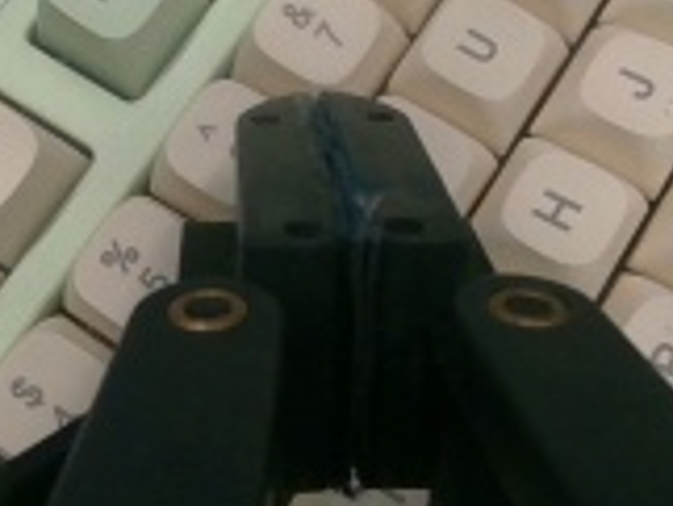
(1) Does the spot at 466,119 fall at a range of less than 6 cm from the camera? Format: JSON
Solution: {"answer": false}
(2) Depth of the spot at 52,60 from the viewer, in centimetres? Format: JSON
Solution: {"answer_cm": 12.3}
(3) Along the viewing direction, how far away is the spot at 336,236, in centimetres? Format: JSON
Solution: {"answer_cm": 8.3}
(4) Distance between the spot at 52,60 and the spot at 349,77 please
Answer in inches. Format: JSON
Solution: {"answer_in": 1.7}
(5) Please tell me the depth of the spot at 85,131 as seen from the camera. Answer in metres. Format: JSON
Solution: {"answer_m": 0.120}
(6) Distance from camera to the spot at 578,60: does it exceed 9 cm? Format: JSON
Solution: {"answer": true}
